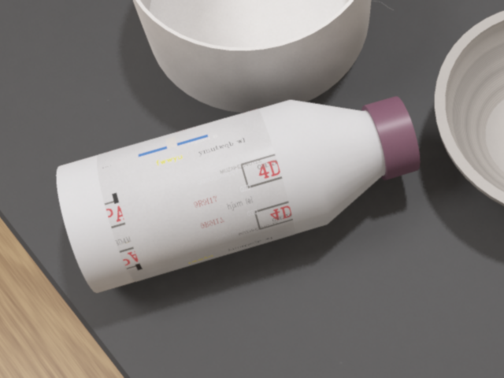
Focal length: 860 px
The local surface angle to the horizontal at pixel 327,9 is 0 degrees.
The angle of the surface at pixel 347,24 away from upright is 0 degrees.
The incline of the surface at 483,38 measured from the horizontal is 71 degrees.
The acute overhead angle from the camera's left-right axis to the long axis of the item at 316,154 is 16 degrees.
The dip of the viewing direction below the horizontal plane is 67 degrees.
